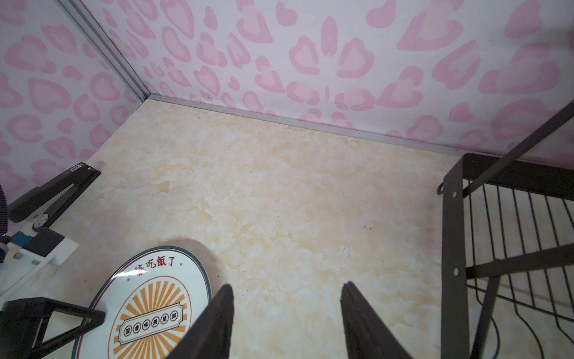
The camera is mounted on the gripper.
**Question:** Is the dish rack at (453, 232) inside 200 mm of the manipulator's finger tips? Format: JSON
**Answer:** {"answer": false}

